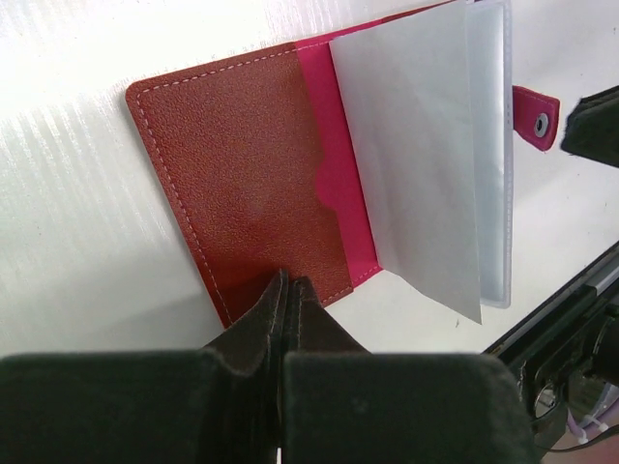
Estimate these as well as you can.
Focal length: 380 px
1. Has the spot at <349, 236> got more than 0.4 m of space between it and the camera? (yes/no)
No.
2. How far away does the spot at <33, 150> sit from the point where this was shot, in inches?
4.1 in.
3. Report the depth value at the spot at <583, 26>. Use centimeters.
22.9 cm.
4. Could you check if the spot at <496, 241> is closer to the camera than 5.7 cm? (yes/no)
No.
